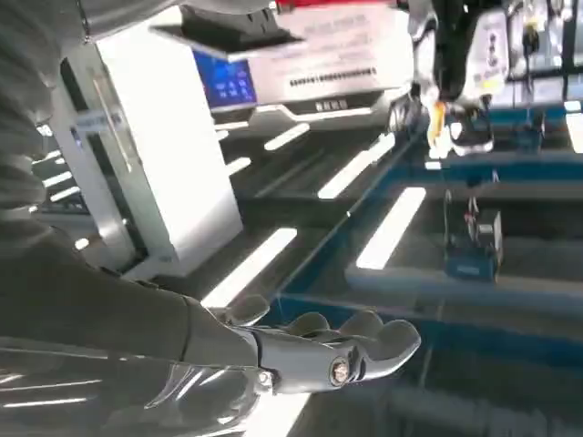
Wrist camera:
Q1. Depth reading at the point at (444, 118)? Report lengths in centimetres. Answer in JSON.
A1. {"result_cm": 197}

Q2. Depth reading at the point at (225, 299)? Report lengths in centimetres. Answer in JSON.
A2. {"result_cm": 288}

Q3. Depth reading at the point at (465, 127)? Report lengths in centimetres. Answer in JSON.
A3. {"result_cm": 203}

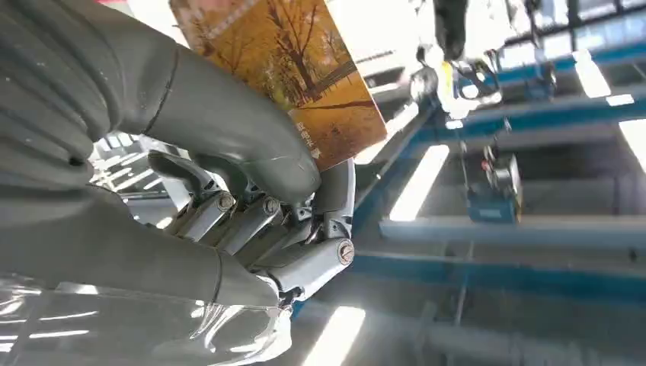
Q4. Depth reading at the point at (481, 68)? Report lengths in centimetres. Answer in JSON.
A4. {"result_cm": 182}

Q5. Depth reading at the point at (426, 72)? Report lengths in centimetres. Answer in JSON.
A5. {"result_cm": 490}

Q6. Depth reading at the point at (482, 74)? Report lengths in centimetres. Answer in JSON.
A6. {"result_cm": 184}

